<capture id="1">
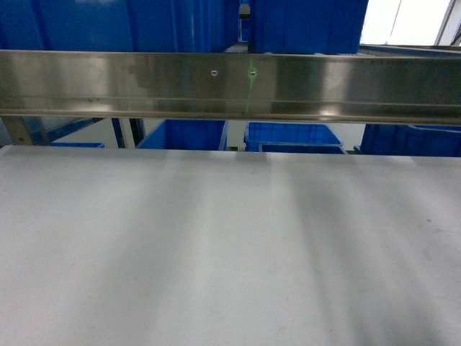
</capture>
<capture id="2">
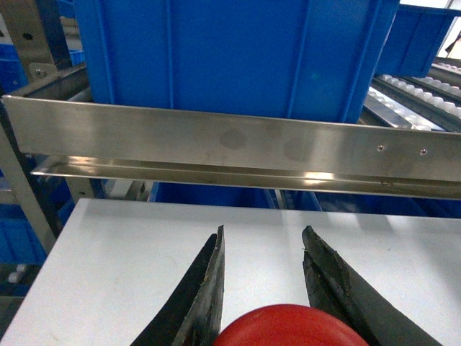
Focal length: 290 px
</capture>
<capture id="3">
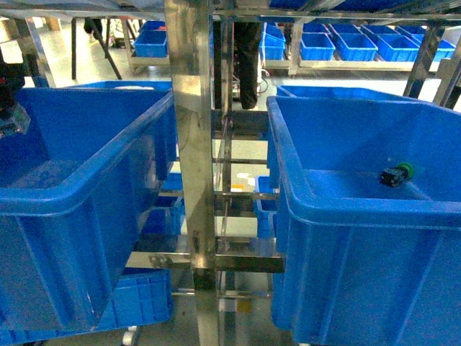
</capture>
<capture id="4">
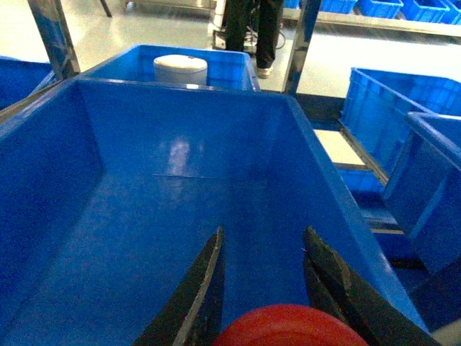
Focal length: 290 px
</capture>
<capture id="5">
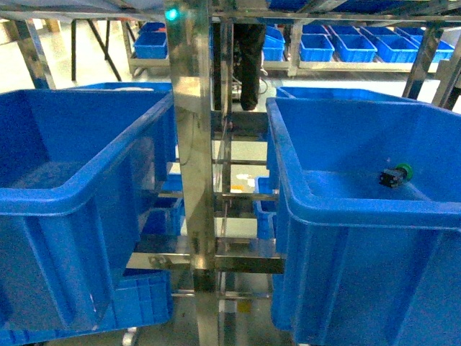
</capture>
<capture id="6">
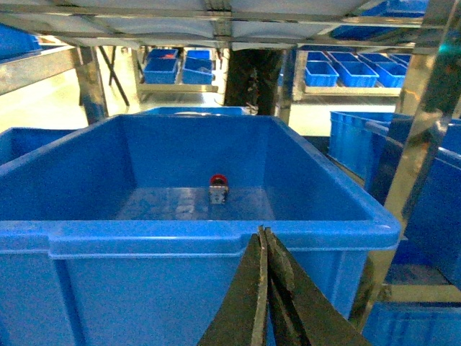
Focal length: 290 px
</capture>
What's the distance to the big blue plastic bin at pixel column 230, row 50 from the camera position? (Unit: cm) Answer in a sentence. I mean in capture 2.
Its depth is about 30.3 cm.
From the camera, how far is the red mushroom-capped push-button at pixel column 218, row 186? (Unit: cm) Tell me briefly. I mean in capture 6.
60.7 cm or so.
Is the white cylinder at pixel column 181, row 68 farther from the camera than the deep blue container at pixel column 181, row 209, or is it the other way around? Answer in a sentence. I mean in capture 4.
It's the white cylinder.
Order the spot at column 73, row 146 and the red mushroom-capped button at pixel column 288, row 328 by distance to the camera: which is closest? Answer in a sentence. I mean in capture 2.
The nearer one is the red mushroom-capped button at pixel column 288, row 328.
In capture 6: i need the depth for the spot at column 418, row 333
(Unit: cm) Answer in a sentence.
That's 70.4 cm.
